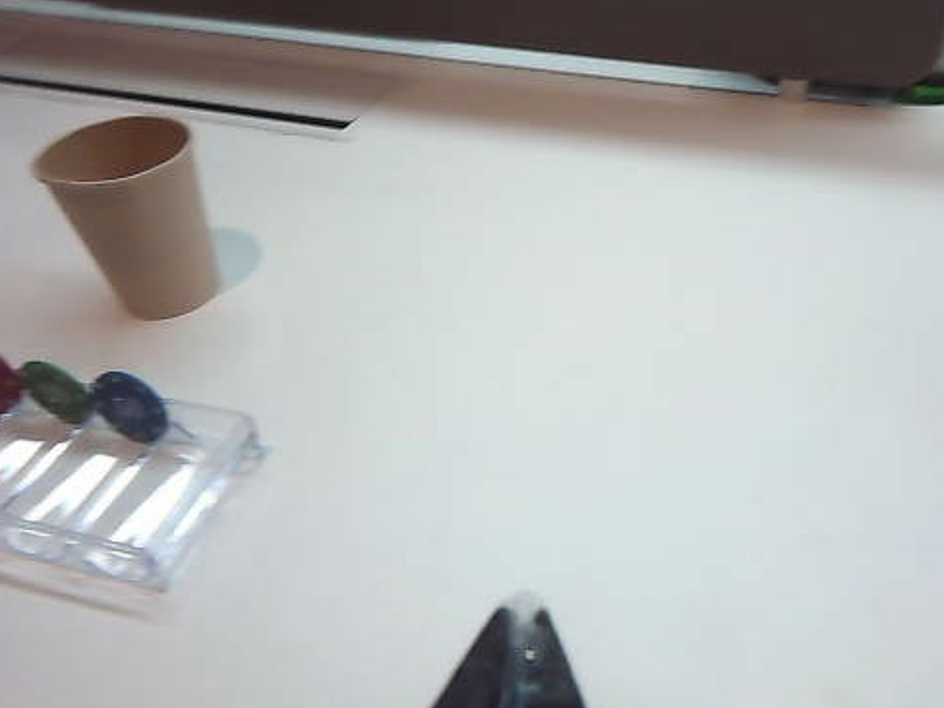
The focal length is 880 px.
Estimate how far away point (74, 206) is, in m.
0.438
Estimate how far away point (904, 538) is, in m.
0.365
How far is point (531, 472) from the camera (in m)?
0.396
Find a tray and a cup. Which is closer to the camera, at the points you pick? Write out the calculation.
Tray: at (107, 488), depth ~ 39.4 cm
Cup: at (134, 213), depth ~ 44.3 cm
Depths: 39.4 < 44.3
Closer: tray
